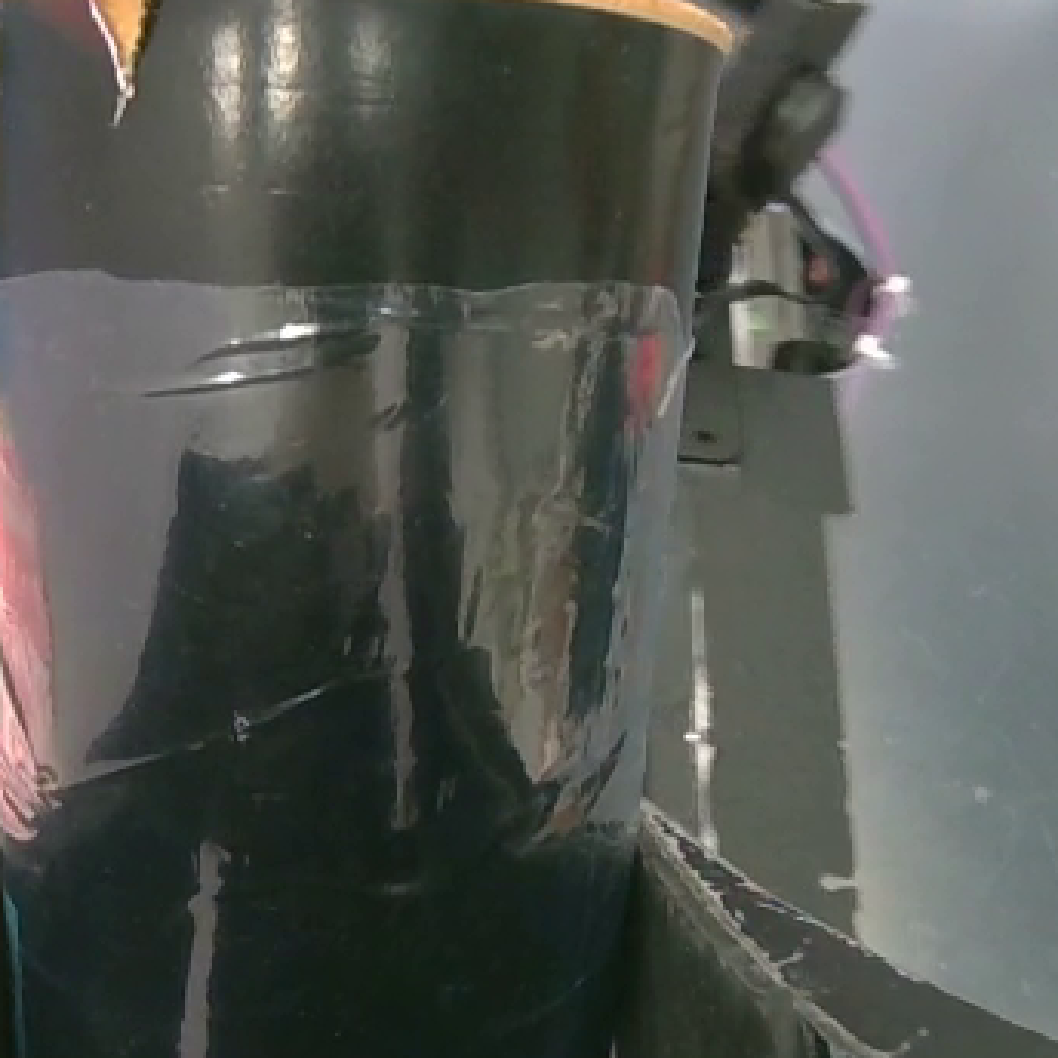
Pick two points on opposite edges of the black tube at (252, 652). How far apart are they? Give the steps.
Physical span ≈ 5.5 cm
Opposite edges: (1, 652), (644, 652)
Span in pixels = 644 - 1 = 643 px
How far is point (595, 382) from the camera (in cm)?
9.1
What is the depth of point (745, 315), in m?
0.49
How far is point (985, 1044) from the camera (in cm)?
7.7
